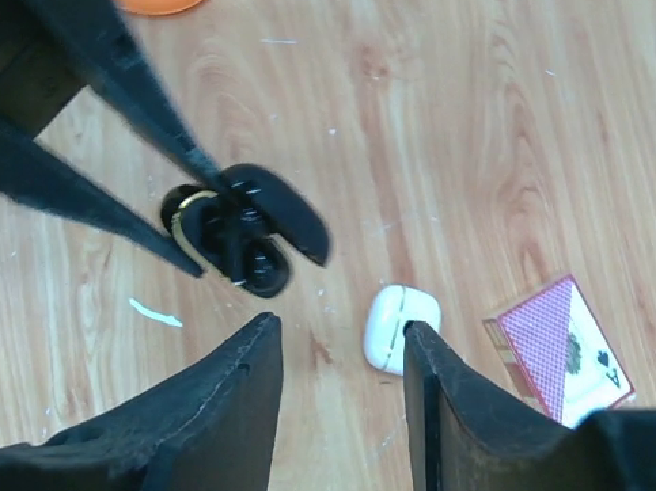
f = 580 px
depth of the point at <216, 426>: 0.088 metres
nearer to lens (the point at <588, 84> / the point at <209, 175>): the point at <209, 175>
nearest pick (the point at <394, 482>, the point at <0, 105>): the point at <0, 105>
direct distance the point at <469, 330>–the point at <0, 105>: 0.291 metres
